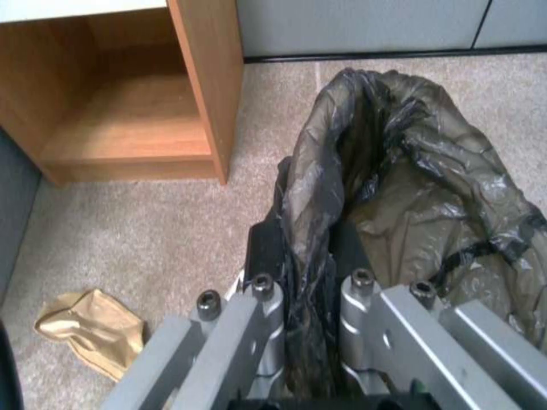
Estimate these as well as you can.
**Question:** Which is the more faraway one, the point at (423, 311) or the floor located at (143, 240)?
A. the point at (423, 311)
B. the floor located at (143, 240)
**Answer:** B.

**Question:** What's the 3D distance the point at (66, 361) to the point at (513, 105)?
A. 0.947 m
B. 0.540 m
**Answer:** A.

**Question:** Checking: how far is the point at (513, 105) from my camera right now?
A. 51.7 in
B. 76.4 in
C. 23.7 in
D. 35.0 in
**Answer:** C.

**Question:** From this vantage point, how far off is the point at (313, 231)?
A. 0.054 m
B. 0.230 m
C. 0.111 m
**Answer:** C.

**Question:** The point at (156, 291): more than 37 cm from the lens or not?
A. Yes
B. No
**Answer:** A.

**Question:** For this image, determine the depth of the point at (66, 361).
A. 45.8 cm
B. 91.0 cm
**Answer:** A.

